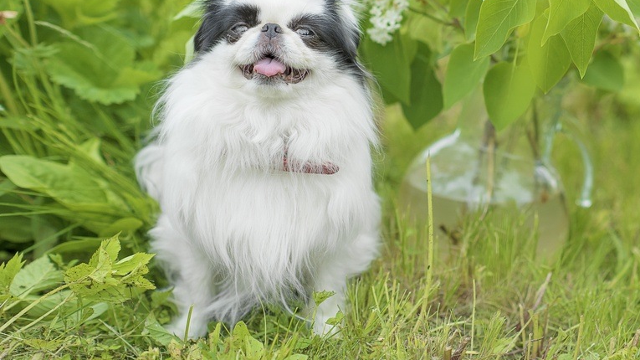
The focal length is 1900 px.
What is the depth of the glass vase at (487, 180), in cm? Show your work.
Opposite edges: (404, 176), (592, 176)
Actual span ≈ 18.7 cm
Apparent span = 592 − 404 = 188 px
Depth = focal length × actual span / apparent span = 1900 × 18.7 / 188 = 189.0 cm
